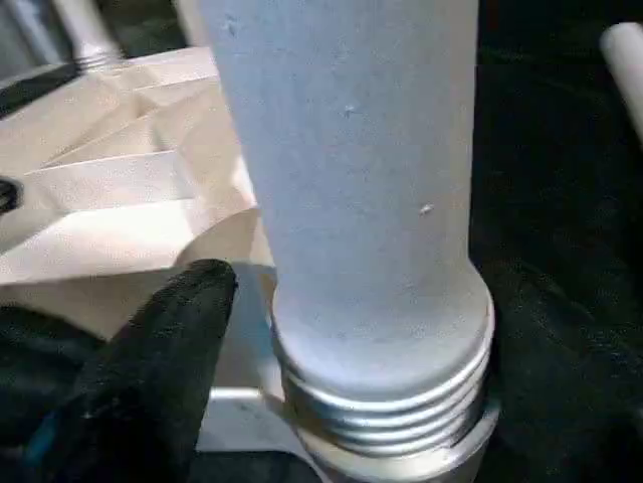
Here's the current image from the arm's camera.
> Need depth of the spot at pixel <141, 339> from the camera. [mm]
The depth is 66mm.
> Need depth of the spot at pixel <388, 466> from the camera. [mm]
The depth is 74mm.
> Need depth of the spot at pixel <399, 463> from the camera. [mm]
The depth is 74mm.
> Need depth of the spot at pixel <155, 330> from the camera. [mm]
The depth is 68mm.
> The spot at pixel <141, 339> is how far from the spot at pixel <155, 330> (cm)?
Approximately 0.3cm.
